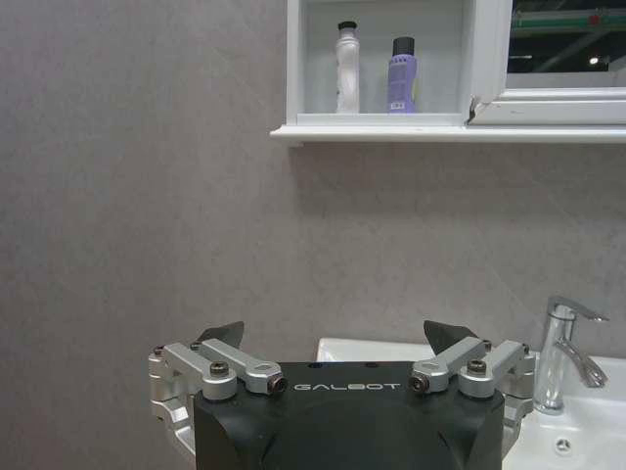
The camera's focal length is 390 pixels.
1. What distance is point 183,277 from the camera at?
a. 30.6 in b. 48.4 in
a
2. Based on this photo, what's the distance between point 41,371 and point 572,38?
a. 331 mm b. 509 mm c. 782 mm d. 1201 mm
d
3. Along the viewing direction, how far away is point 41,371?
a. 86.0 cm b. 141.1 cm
a
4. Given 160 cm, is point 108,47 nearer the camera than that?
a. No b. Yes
b
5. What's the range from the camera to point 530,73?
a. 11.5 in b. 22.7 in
b
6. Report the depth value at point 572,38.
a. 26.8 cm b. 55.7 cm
b
